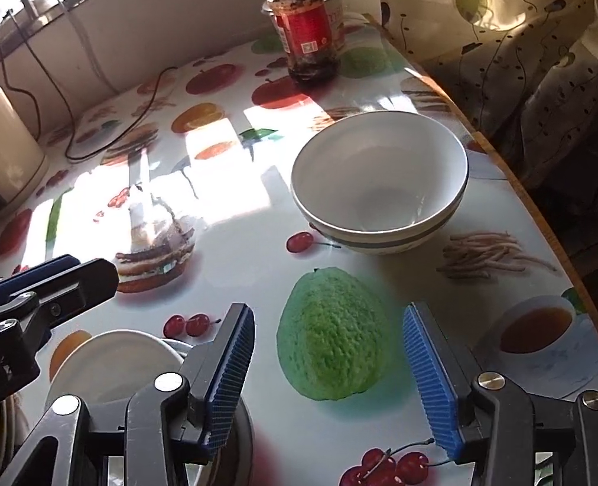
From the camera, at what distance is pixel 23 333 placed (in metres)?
0.09

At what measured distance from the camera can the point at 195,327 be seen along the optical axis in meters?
0.25

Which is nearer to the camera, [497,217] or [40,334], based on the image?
[40,334]

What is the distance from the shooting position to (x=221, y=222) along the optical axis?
306mm

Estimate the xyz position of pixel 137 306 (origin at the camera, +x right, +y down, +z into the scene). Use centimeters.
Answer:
(-13.4, 5.4, 27.7)

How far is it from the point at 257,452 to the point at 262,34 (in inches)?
24.32

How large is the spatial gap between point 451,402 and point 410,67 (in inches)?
16.17

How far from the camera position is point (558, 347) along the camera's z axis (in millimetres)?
170

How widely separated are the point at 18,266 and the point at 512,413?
1.652ft

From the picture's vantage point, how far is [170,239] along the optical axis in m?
0.31

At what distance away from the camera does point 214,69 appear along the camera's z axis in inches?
20.57

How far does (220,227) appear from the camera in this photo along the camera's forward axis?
0.995ft

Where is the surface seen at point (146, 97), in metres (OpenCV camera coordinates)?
(-0.259, -0.236, 0.532)

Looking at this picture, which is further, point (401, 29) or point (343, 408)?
point (401, 29)

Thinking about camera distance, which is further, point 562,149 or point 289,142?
point 562,149

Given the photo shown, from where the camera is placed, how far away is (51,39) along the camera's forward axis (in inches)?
18.94

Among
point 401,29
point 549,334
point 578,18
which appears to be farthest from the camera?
point 401,29

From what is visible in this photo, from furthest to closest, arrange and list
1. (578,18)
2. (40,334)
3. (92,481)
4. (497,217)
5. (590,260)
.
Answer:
1. (590,260)
2. (578,18)
3. (497,217)
4. (40,334)
5. (92,481)

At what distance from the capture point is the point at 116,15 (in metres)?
0.49

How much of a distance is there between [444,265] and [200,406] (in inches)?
7.67

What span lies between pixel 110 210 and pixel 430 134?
1.095ft

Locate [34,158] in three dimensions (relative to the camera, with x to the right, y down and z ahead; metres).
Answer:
(-0.441, -0.127, 0.472)

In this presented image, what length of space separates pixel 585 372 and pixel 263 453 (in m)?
0.20
